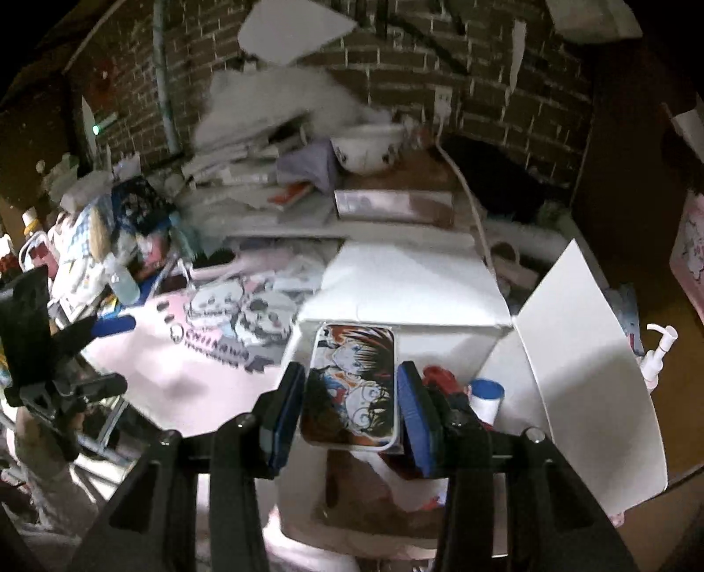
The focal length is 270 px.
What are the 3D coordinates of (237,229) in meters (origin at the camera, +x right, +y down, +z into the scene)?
(-0.190, -0.114, 0.411)

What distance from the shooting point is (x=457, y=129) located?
1.593 ft

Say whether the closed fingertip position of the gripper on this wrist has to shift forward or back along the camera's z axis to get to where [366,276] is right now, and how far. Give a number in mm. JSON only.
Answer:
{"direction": "forward", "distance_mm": 76}

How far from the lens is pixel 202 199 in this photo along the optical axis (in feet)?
1.405

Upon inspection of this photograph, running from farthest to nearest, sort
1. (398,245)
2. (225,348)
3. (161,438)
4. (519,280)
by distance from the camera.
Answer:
(225,348) → (519,280) → (398,245) → (161,438)

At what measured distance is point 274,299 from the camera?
15.64 inches

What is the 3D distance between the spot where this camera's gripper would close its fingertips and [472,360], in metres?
0.119

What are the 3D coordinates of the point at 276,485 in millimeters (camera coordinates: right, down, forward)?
(-43, 107, 122)

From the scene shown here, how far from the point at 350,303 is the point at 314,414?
9.2cm

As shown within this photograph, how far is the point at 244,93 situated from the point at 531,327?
60.8 centimetres

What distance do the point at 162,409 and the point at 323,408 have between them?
0.298 m

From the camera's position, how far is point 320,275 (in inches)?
15.43

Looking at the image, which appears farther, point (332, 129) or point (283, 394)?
point (332, 129)

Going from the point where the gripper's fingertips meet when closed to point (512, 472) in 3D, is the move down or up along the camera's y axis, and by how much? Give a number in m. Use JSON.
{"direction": "down", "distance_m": 0.018}

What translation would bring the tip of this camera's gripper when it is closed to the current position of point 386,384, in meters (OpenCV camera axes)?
(0.015, 0.003, -0.011)

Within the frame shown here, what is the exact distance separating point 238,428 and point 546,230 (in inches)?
18.05

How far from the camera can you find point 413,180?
32.3cm

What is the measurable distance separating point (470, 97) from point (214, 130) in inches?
21.73

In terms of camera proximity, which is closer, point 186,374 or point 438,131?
point 186,374

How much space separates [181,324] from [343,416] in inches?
14.63

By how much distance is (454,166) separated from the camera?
0.331 m

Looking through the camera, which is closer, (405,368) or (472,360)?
(405,368)

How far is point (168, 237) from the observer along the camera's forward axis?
49.0 centimetres

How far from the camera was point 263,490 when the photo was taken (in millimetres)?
119

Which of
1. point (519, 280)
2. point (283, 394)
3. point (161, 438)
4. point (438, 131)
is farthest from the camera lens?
point (438, 131)

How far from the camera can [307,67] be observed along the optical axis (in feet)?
1.311

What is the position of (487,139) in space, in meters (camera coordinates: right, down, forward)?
(0.308, -0.359, 0.477)
